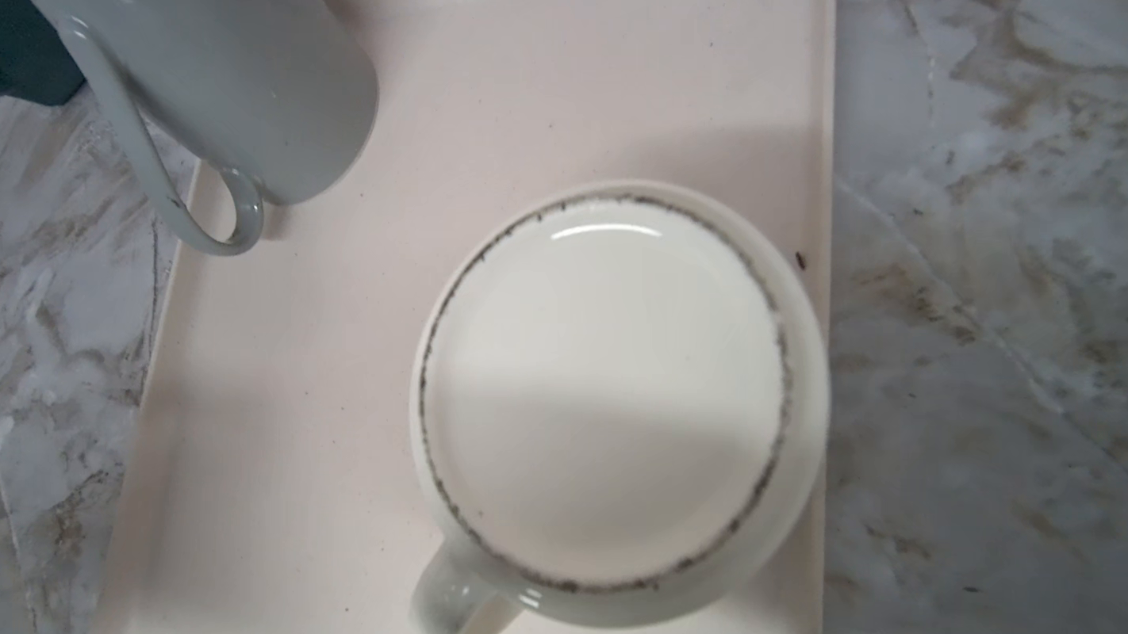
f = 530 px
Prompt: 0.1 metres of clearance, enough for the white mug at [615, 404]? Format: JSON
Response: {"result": true}

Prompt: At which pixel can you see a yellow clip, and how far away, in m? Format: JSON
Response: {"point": null, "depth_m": null}

